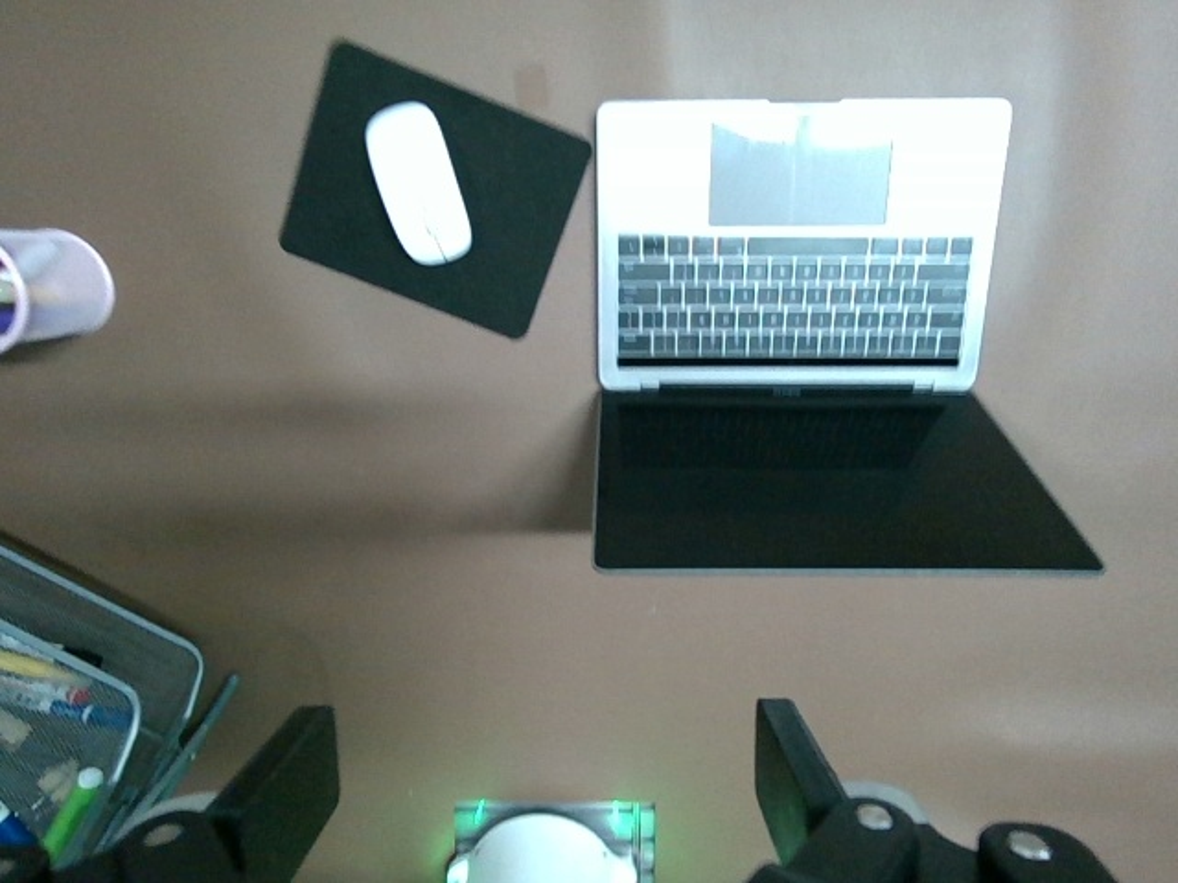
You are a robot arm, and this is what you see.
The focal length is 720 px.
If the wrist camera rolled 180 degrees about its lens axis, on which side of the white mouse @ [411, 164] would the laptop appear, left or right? left
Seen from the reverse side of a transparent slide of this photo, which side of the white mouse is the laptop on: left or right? left
